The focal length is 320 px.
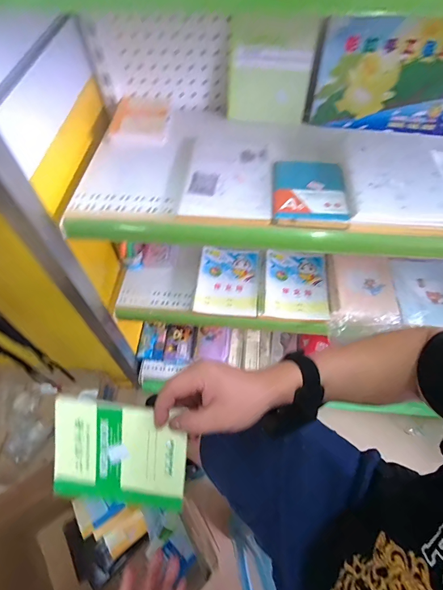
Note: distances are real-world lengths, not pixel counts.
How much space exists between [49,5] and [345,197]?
0.41 meters

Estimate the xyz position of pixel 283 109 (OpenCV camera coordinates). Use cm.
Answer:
(11.8, -35.4, 62.3)

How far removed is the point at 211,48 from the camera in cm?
60.2

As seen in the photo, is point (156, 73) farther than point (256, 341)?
No

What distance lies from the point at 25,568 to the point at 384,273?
109.8cm

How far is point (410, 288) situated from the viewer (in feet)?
2.38

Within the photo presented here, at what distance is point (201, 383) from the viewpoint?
315 millimetres

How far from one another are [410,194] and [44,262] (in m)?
0.58

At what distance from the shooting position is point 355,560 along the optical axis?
0.34 metres

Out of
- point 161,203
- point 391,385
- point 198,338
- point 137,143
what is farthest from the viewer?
point 198,338

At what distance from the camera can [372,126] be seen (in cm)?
62.9

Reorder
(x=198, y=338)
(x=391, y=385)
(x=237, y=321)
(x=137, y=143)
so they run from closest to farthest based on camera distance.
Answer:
(x=391, y=385)
(x=137, y=143)
(x=237, y=321)
(x=198, y=338)

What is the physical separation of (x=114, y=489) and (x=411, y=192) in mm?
542

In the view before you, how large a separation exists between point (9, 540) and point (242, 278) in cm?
84.5

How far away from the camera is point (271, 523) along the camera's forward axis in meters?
0.45

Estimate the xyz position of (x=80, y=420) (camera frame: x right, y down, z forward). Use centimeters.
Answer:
(-14.6, 13.0, 33.1)

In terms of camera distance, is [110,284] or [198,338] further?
[198,338]

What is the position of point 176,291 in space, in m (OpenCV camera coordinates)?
(-0.108, -0.008, 0.762)

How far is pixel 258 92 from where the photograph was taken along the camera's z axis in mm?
612

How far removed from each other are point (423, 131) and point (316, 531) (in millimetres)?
702

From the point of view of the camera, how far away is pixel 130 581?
1.072 ft

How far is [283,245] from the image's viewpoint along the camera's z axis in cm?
50.2

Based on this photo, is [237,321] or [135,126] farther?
[237,321]
